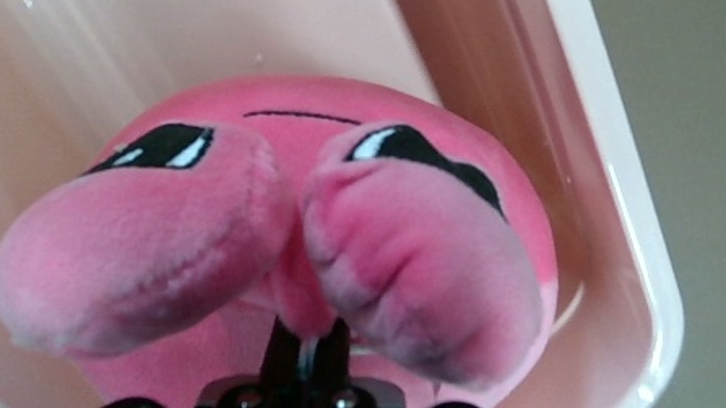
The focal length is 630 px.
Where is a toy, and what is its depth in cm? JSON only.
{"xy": [301, 200], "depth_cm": 15.0}
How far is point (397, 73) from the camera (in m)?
0.326
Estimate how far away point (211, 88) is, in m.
0.188
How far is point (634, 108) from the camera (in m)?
0.347
